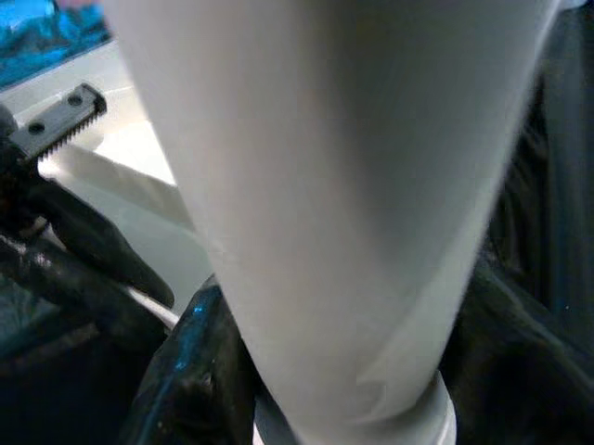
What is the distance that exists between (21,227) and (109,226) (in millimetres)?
29

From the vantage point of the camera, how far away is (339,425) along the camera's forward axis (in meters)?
0.063

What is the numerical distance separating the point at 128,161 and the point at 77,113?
0.114 m

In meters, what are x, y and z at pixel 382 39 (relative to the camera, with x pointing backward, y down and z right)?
(-0.042, -0.020, 0.010)

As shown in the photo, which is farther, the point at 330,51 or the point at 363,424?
the point at 363,424

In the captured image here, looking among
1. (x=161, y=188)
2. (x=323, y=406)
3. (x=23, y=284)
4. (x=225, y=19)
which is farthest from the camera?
(x=161, y=188)

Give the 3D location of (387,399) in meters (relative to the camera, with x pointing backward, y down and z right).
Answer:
(-0.061, 0.030, 0.015)

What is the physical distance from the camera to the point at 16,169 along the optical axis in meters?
0.130

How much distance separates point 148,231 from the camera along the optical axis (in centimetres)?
21.9

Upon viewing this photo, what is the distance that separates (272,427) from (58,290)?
4.04 inches

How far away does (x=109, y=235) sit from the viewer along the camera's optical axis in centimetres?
14.8

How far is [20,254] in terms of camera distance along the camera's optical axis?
127mm

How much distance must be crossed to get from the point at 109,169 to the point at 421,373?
242 mm

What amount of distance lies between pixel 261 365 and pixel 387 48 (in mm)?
51

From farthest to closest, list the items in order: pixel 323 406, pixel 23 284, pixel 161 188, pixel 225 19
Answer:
pixel 161 188, pixel 23 284, pixel 323 406, pixel 225 19

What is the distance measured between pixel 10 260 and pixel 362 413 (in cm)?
12.9

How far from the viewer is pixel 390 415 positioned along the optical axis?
6.3 centimetres

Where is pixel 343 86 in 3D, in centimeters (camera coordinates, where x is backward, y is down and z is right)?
(-4.5, -1.6, 0.5)

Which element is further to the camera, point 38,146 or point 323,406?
point 38,146

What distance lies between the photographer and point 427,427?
64 millimetres

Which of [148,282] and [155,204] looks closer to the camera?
[148,282]

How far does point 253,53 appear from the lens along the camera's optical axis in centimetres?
4.3

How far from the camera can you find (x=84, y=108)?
149mm
